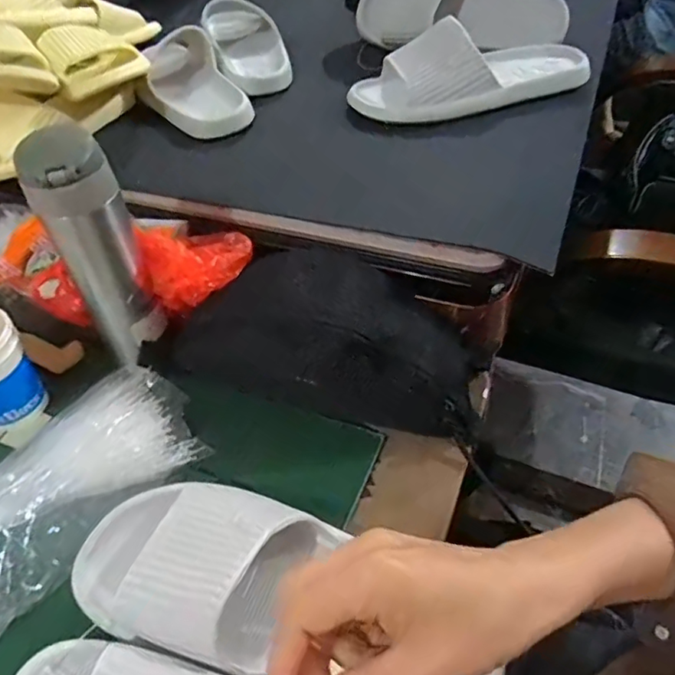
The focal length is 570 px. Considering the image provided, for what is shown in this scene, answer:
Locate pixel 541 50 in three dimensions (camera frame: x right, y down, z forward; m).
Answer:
(0.264, -0.370, 0.707)

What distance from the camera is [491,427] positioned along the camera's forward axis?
126.4 centimetres

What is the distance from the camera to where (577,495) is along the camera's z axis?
114.9 cm

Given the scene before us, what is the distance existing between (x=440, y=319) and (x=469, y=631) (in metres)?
0.320

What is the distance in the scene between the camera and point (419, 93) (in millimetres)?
623

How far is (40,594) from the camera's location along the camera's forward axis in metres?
0.428

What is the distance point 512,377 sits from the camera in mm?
1359

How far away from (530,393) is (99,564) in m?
1.123

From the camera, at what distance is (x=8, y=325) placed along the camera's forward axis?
1.605ft

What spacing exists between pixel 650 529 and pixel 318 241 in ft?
1.145

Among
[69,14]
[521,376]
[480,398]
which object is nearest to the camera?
[480,398]

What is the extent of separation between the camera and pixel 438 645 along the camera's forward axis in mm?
245

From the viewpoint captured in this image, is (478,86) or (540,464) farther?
(540,464)

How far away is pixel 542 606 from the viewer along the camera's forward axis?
0.856 ft

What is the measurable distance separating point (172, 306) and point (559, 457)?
0.992 m

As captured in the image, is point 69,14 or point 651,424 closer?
point 69,14

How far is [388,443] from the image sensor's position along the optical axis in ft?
1.583

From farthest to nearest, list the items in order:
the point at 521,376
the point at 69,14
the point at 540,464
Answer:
the point at 521,376
the point at 540,464
the point at 69,14

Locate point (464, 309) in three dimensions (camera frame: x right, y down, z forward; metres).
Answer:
(0.118, -0.026, 0.520)

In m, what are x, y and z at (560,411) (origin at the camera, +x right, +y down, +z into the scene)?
(0.520, 0.170, 1.318)

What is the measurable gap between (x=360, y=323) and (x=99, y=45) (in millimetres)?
538

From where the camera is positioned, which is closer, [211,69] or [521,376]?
[211,69]

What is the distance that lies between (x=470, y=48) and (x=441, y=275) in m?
0.302
